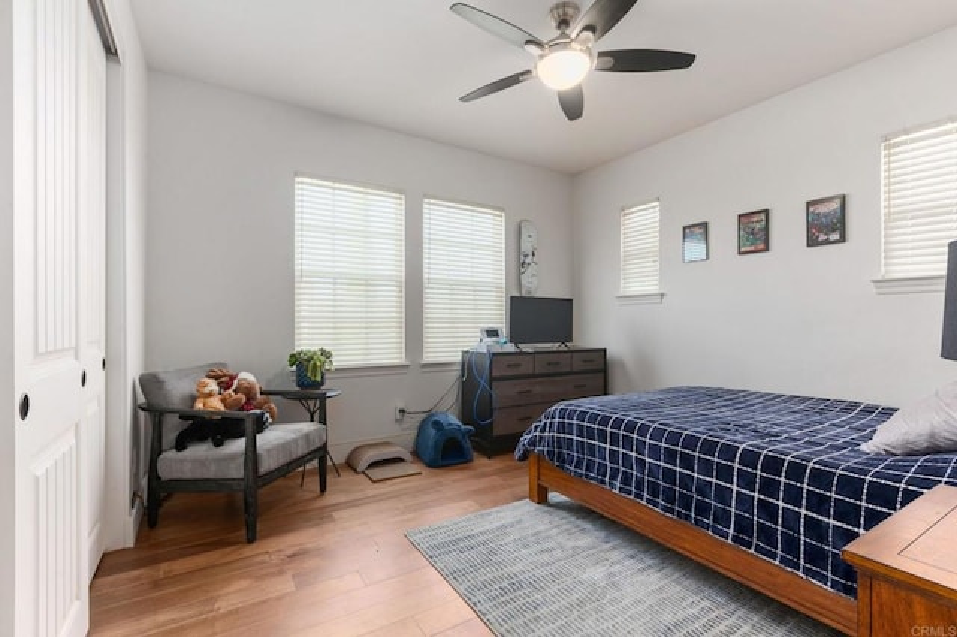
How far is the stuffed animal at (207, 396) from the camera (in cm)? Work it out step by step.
Opposite edges: (209, 378), (209, 410)
True size ≈ 17.8 cm
Apparent size = 410 − 378 = 32 px
Focal length ≈ 450 px
Distance from the camera = focal length × true size / apparent size = 450 × 17.8 / 32 = 250.3 cm
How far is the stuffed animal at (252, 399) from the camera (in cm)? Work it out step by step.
Opposite edges: (239, 372), (274, 421)
True size ≈ 36.0 cm
Apparent size = √((274 − 239)² + (421 − 372)²) = 60 px
Distance from the camera = focal length × true size / apparent size = 450 × 36.0 / 60 = 270.0 cm
